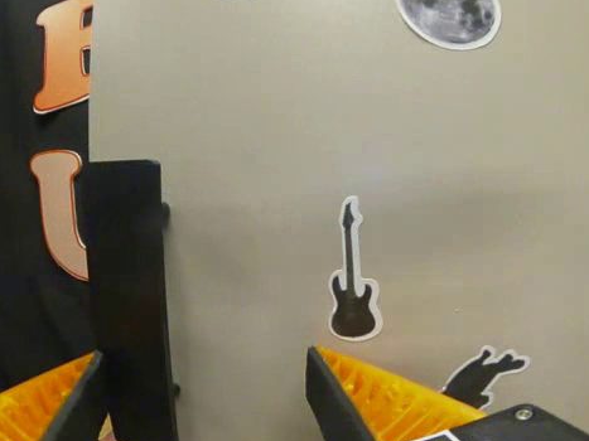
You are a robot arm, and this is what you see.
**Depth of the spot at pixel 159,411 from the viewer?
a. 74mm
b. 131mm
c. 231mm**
b.

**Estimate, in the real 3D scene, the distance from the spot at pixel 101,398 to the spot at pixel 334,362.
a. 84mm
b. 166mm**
a.

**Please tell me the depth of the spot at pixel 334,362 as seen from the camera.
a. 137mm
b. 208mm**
a.

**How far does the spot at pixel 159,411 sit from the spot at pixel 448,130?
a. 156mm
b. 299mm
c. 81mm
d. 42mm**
a.

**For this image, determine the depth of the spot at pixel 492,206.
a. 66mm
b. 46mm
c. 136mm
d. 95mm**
c.

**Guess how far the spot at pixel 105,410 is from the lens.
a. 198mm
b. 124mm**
b.

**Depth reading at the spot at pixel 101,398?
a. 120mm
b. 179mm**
a.

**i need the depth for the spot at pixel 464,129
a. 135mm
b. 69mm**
a.

